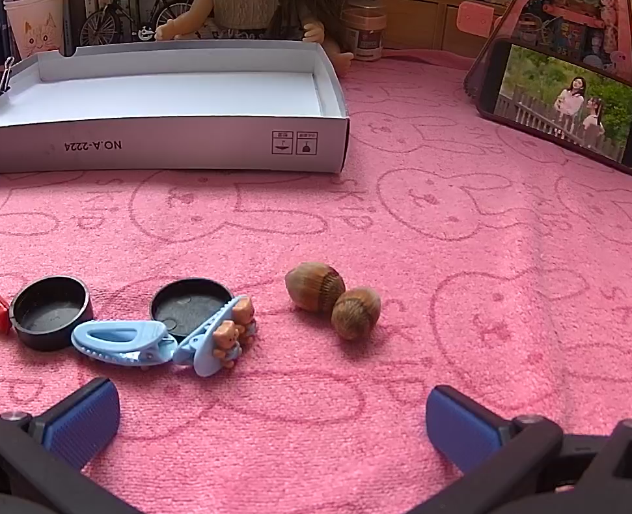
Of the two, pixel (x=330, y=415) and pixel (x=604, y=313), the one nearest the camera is pixel (x=330, y=415).
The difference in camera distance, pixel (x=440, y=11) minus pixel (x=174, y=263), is 13.6 inches.
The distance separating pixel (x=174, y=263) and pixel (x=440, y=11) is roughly 20.5 inches.
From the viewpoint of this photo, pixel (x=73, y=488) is 2.4 inches away.
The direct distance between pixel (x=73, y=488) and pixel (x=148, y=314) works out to 5.1 inches.
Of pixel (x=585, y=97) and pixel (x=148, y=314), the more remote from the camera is pixel (x=585, y=97).
